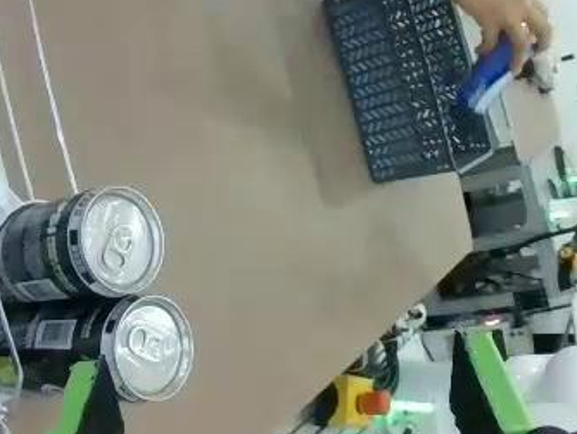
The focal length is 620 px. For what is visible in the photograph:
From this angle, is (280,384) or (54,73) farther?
(280,384)

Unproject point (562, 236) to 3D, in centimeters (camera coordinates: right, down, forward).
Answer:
(133.4, 10.3, 285.0)

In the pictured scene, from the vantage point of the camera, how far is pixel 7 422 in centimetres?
38.1

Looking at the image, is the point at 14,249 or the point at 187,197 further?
the point at 187,197

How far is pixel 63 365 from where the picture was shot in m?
0.312

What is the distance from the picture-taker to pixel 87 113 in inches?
19.11

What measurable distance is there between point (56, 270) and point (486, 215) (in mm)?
2918

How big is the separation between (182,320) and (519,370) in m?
0.830

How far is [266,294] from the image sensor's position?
2.103 ft

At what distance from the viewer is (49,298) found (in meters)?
0.322

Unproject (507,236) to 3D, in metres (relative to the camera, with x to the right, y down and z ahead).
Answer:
(1.003, 0.093, 2.749)

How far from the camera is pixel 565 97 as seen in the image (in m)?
4.110

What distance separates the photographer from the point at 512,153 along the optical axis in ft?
8.461

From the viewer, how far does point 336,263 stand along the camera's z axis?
763mm

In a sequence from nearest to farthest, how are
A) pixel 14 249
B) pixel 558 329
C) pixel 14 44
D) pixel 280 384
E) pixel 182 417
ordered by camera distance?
pixel 14 249, pixel 14 44, pixel 182 417, pixel 280 384, pixel 558 329

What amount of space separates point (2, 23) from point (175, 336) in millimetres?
280

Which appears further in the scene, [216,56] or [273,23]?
[273,23]

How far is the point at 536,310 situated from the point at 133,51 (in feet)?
9.001

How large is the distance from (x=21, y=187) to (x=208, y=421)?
0.863 feet

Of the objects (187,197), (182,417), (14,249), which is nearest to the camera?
(14,249)

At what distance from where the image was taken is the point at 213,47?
0.635 metres

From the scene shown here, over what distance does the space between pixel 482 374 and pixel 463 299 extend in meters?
3.038

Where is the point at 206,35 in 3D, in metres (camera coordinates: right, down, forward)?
(-0.085, -0.189, 0.628)
